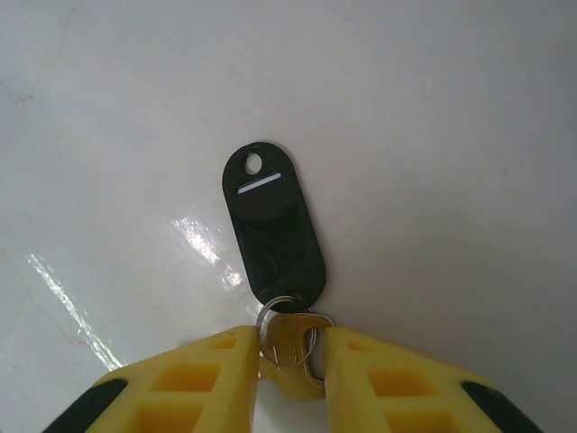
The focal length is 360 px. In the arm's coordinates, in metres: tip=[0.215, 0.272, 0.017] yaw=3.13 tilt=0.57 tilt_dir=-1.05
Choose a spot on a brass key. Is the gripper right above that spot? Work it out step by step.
Brass key: at (297, 350)
Going straight down, the gripper lands at: (293, 340)
Offset right in the image ≈ 0.001 m
Offset up in the image ≈ -0.002 m
Image right, in the arm's axes = (cos(yaw), sin(yaw)) = (cos(3.13), sin(3.13)) = (-1.000, 0.012)
Image up, in the arm's axes = (-sin(yaw), cos(yaw)) = (-0.012, -1.000)
Move = offset right × image right + offset up × image up = 0.001 × (-1.000, 0.012) + (-0.002) × (-0.012, -1.000) = (-0.001, 0.002) m
New position = tip + move = (0.215, 0.272) + (-0.001, 0.002) = (0.214, 0.274) m
Distance to move = √((-0.001)² + 0.002²) = 0.002 m
Lined up (within 0.02 m)? 0.002 < 0.02, so yes
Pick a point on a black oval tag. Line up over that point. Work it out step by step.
Black oval tag: at (274, 230)
Going straight down, the gripper lands at: (293, 340)
Offset right in the image ≈ -0.006 m
Offset up in the image ≈ 0.030 m
Image right, in the arm's axes = (cos(yaw), sin(yaw)) = (cos(3.13), sin(3.13)) = (-1.000, 0.012)
Image up, in the arm's axes = (-sin(yaw), cos(yaw)) = (-0.012, -1.000)
Move = offset right × image right + offset up × image up = -0.006 × (-1.000, 0.012) + 0.030 × (-0.012, -1.000) = (0.006, -0.030) m
New position = tip + move = (0.215, 0.272) + (0.006, -0.030) = (0.221, 0.242) m
Distance to move = √(0.006² + (-0.030)²) = 0.031 m
Lined up before the move (within 0.02 m)? 0.031 ≥ 0.02, so no
